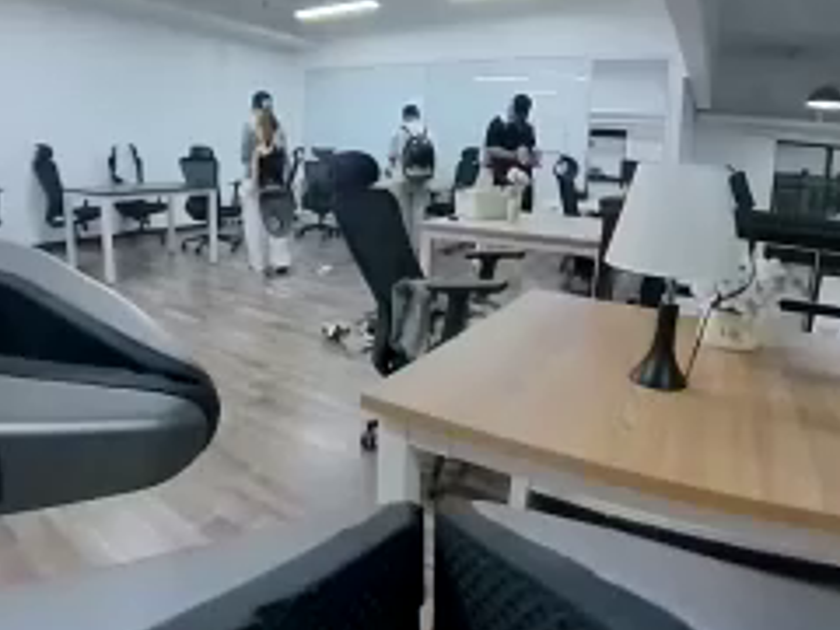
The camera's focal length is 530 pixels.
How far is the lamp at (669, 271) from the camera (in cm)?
82.0
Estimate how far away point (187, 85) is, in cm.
647.2
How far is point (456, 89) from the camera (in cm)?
604.0
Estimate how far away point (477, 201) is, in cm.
316.4
